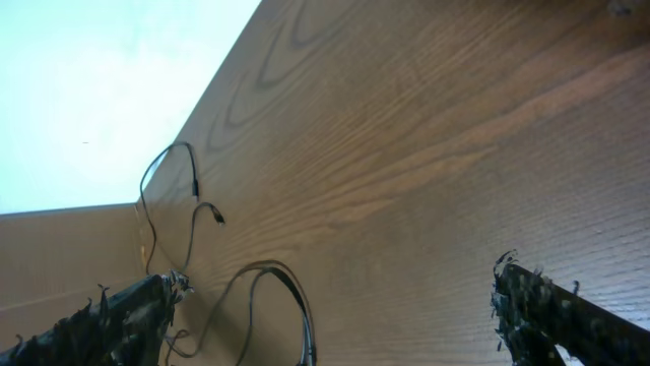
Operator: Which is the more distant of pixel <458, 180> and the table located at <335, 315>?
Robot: the table located at <335, 315>
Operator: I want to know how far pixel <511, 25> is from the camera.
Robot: 0.248 meters
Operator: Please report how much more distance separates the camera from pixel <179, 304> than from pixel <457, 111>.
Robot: 0.490 meters
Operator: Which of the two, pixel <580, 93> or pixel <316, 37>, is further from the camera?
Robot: pixel <316, 37>
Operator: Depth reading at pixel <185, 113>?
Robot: 0.670 meters
